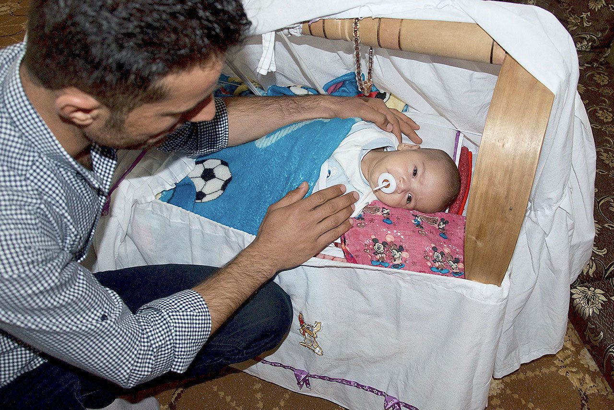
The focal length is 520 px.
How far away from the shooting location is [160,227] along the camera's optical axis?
4.08 feet

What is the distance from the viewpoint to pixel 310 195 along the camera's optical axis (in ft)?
3.74

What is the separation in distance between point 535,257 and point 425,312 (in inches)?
9.9

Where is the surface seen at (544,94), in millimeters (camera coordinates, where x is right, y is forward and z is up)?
(365, 807, 170)

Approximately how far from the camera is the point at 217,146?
1267mm

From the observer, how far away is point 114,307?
2.87 ft

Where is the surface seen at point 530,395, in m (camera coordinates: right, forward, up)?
(0.59, 1.38, -0.50)

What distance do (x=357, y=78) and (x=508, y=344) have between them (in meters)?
0.72

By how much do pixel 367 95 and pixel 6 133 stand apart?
79 centimetres

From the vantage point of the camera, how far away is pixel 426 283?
101 cm

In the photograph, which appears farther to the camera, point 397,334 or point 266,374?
point 266,374

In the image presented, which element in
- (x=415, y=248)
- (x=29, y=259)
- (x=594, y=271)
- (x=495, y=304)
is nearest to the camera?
(x=29, y=259)

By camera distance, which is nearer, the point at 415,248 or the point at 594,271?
the point at 415,248

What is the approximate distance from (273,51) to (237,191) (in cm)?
34

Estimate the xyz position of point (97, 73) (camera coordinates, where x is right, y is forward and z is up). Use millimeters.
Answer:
(-281, 705, 177)

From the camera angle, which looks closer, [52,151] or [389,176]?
[52,151]

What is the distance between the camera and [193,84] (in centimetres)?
78

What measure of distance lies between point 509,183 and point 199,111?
52 centimetres

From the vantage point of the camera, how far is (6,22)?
2.52m

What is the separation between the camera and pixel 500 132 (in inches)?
32.3

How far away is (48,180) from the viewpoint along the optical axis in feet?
2.66

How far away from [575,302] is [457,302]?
0.53m

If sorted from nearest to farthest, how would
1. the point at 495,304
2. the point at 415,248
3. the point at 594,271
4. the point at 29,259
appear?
the point at 29,259, the point at 495,304, the point at 415,248, the point at 594,271
